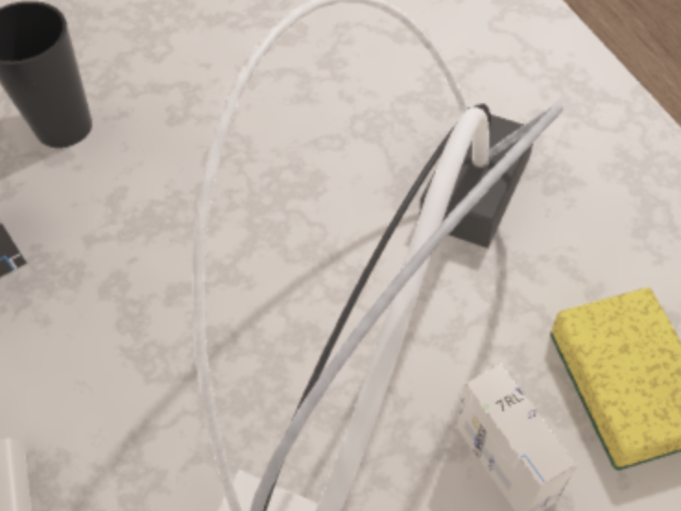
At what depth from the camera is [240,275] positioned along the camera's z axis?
64.9cm

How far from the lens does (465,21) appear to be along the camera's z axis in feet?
2.63

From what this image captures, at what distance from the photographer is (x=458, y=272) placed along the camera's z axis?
64.3 centimetres

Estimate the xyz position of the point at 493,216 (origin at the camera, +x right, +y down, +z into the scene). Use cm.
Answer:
(11.3, -2.8, 62.6)

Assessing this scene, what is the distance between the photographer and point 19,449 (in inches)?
21.84

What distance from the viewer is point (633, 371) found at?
0.55 metres

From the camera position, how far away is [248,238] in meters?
0.67

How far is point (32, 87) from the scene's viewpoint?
66.4 cm

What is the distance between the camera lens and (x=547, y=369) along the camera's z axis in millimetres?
592

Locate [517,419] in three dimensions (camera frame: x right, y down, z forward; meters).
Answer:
(0.106, 0.099, 0.498)

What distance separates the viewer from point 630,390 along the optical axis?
546 millimetres
